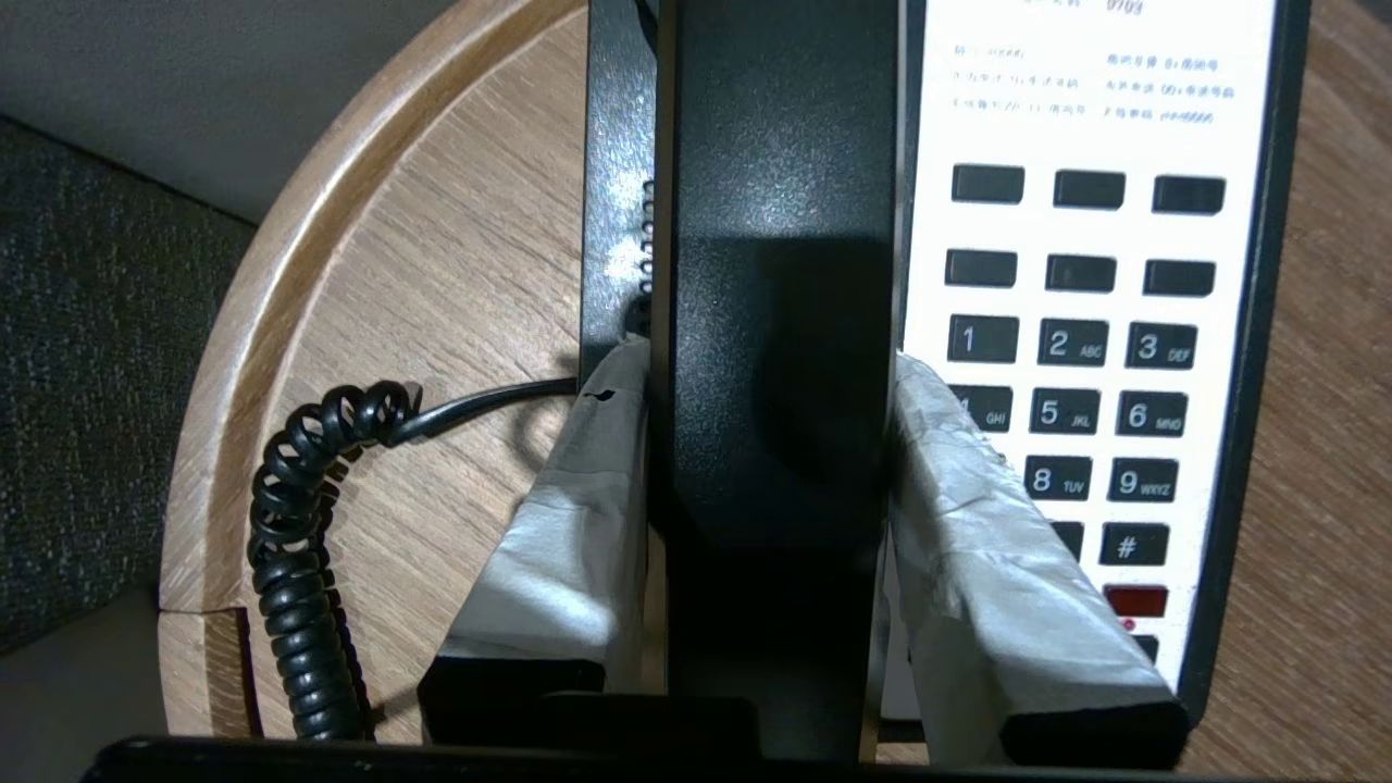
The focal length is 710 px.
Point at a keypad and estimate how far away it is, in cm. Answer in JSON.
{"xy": [1066, 406], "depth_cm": 15.7}
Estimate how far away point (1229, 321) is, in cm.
15.5
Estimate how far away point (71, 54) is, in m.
0.335
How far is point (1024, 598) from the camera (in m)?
0.083
